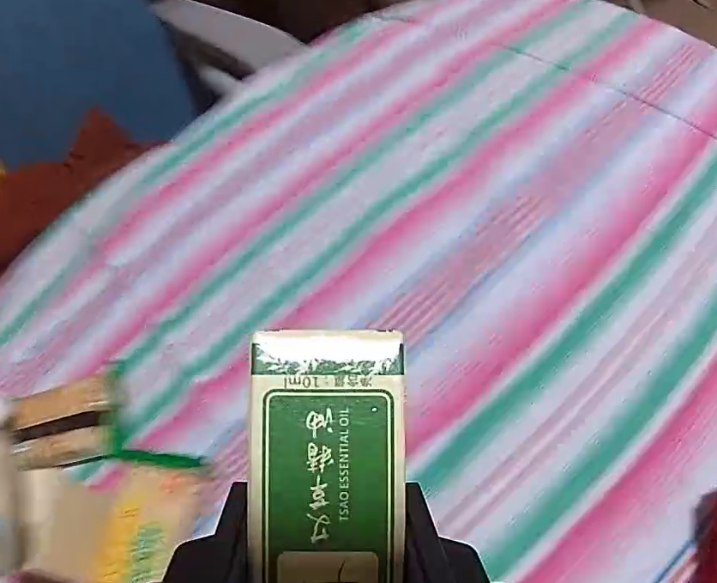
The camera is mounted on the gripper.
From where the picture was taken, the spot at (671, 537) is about 6.8 inches away.
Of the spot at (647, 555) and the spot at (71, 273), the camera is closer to the spot at (647, 555).
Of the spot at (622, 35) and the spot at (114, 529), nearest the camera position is the spot at (114, 529).
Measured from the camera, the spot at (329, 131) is 15.9 inches away.
